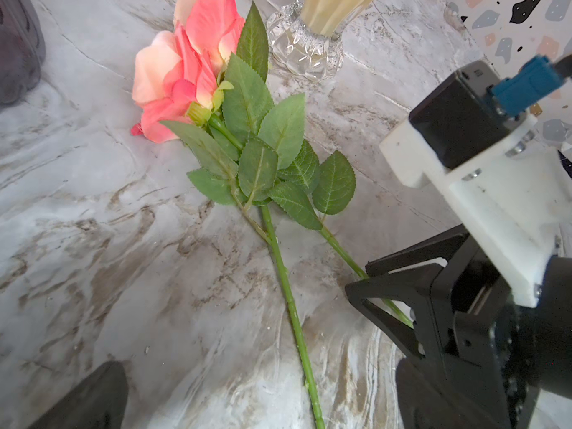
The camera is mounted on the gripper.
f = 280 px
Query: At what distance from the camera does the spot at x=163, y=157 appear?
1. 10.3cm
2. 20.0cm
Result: 2
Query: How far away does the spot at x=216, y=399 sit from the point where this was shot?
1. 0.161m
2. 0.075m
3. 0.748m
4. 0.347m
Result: 1
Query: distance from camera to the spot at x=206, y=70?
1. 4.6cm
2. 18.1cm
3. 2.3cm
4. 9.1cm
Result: 2
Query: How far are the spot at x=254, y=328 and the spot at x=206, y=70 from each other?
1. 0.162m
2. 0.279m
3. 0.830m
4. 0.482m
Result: 1
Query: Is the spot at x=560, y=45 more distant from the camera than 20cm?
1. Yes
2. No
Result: 1
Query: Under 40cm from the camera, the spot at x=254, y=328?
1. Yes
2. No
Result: 1
